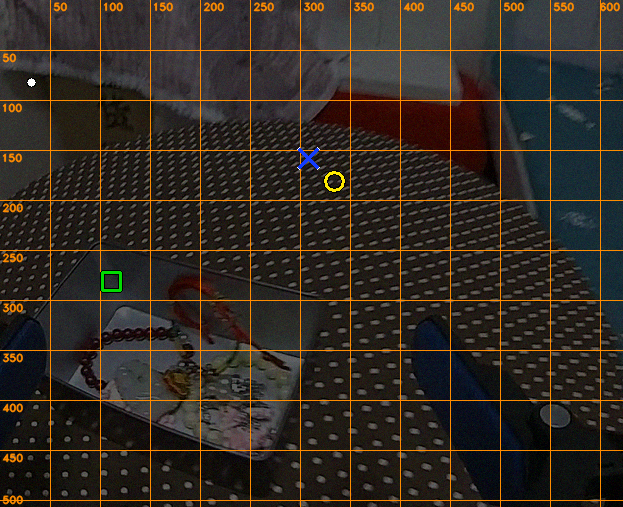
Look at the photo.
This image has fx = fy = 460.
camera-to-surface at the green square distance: 27.8 centimetres
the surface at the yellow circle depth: 41.8 centimetres
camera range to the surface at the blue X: 44.3 centimetres
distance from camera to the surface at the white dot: 97.3 centimetres
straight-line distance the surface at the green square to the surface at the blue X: 23.7 centimetres
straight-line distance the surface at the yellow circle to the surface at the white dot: 100.1 centimetres
